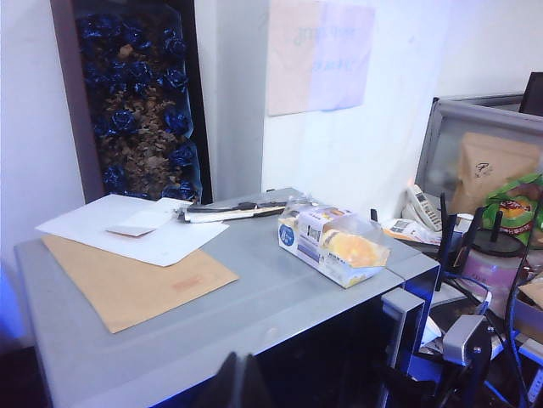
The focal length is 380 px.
The range from the camera to the brown envelope at pixel <140, 285> is 41.5 centimeters.
With the gripper as reference, the brown envelope at pixel <140, 285> sits to the left.
